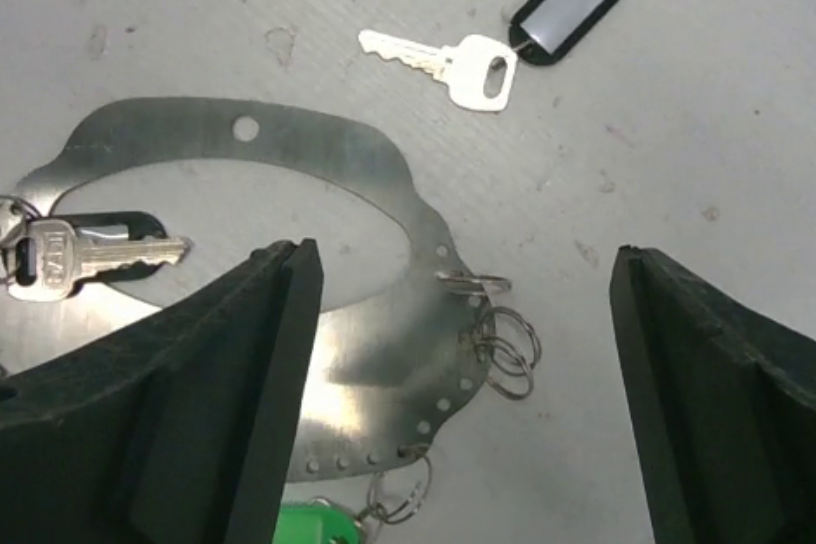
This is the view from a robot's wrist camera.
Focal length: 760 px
Q: To find the green tag at (319, 534) in the image after spotting the silver key at (456, 63), should I look left or right?
A: Left
Q: In a coordinate system for this image where y increases upward, would the green tag at (319, 534) get a higher y value than the silver key at (456, 63)?
A: No
Q: In pixel coordinates, is x of the silver key at (456, 63) minus x of the green tag at (319, 534) positive or negative?
A: Positive
Q: Cropping in from just one edge, from which edge, top or bottom, would the green tag at (319, 534) survive longer than the silver key at (456, 63)?
A: Top
